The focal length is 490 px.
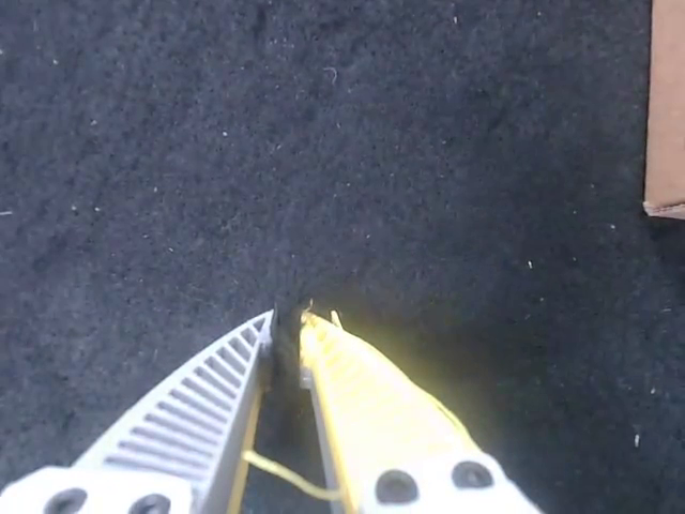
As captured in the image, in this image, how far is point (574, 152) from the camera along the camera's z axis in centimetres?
15.0

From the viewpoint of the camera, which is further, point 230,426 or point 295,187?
point 295,187

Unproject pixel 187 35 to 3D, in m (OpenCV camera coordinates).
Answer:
(-0.042, -0.063, 0.143)

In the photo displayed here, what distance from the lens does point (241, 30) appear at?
0.144 meters

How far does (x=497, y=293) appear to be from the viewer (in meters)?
0.147

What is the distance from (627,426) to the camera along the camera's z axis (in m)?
0.147

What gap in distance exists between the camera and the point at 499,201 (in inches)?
5.86

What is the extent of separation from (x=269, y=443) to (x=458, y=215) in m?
0.086

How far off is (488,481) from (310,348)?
0.165 feet

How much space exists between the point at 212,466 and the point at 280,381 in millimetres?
57

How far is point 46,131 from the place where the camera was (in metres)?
0.138

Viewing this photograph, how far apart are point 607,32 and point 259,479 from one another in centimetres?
16.9

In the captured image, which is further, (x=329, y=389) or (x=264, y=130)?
(x=264, y=130)

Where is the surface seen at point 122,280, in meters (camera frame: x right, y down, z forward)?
(-0.059, 0.008, 0.138)

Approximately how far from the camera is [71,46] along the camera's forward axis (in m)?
0.140

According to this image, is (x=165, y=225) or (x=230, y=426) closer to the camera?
(x=230, y=426)

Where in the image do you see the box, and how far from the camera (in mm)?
(668, 107), 143 mm

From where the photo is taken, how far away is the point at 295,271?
14.2cm
